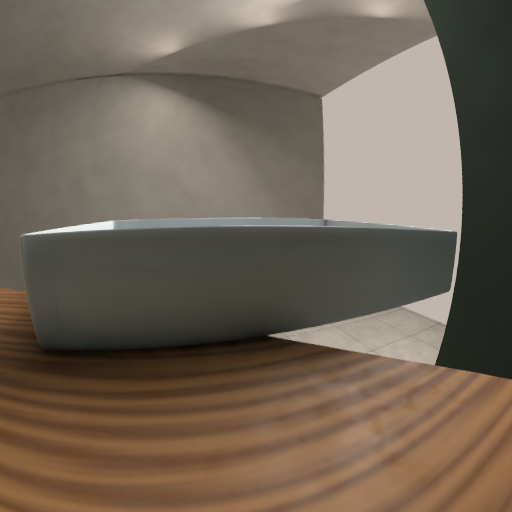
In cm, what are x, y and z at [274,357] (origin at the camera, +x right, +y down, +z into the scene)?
(1.9, 10.4, 24.5)

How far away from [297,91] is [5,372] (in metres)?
3.74

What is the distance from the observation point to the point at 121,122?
90.58 inches

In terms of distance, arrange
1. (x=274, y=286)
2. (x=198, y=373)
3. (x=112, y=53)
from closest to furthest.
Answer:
(x=198, y=373) → (x=274, y=286) → (x=112, y=53)

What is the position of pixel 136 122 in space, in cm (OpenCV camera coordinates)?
(-134.2, -149.9, 236.1)

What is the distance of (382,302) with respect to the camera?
349 millimetres

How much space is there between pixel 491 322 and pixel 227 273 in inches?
48.29

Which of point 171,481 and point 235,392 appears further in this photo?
point 235,392

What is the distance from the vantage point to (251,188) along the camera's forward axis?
9.647ft

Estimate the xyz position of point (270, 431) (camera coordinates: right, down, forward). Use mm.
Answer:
(10, 120, 145)

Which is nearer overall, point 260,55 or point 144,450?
point 144,450

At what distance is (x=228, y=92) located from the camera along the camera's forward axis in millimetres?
2637

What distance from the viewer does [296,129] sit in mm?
3003

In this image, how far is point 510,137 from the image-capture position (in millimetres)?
596

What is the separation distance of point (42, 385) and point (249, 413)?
188mm

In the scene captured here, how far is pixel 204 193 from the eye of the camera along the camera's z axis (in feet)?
9.08

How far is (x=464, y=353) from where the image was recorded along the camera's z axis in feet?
2.89

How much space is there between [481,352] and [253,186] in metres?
2.73

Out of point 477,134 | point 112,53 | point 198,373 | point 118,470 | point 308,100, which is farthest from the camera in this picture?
point 308,100

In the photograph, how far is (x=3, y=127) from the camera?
5.616 ft

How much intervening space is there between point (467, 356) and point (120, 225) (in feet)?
5.08

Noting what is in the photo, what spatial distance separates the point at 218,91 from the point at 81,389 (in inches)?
127.08

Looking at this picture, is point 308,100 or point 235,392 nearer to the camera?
point 235,392
